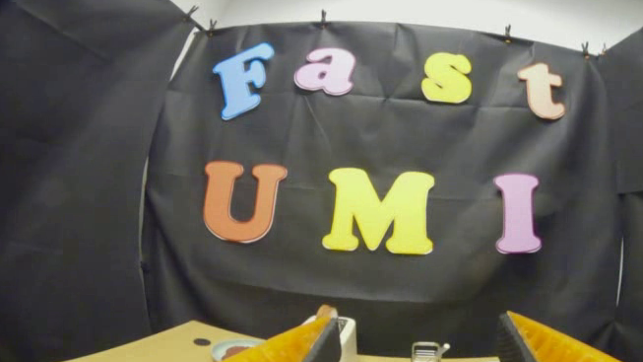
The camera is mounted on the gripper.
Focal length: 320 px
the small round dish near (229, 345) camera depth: 81.4 cm
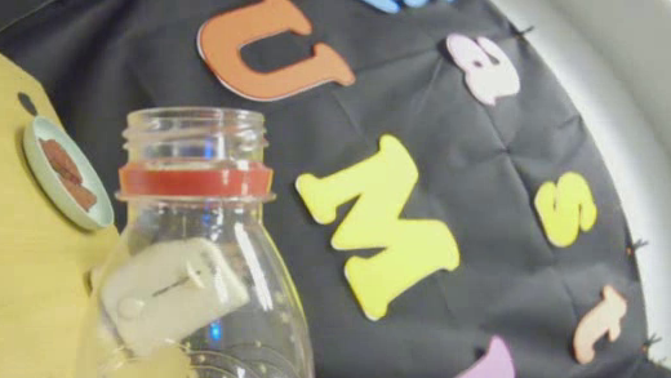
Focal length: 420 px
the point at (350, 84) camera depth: 99.4 cm
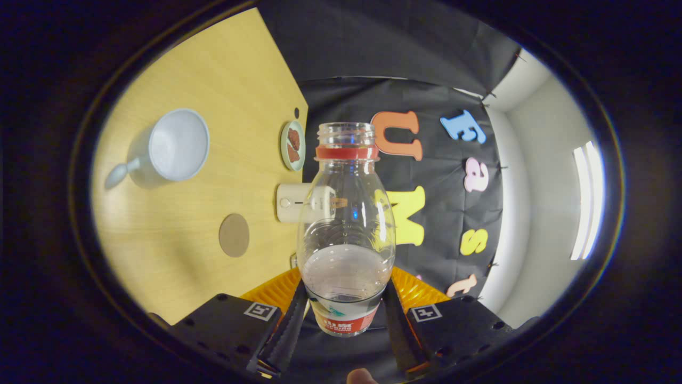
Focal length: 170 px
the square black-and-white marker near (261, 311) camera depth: 6.6 cm
